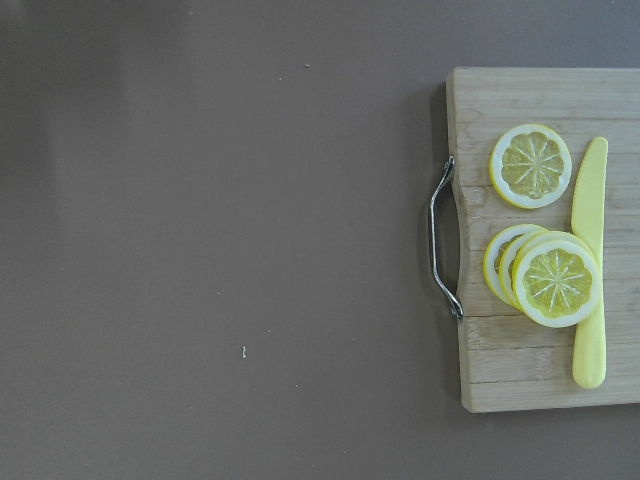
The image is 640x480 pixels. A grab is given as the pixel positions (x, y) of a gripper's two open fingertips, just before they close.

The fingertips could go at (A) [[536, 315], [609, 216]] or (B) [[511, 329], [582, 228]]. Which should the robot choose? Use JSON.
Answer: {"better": "B", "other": "finger_hits_object"}

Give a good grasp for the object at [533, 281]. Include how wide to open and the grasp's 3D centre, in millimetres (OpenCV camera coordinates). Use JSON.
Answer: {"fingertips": [[543, 210], [544, 340]], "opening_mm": 89, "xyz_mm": [152, 22, 316]}

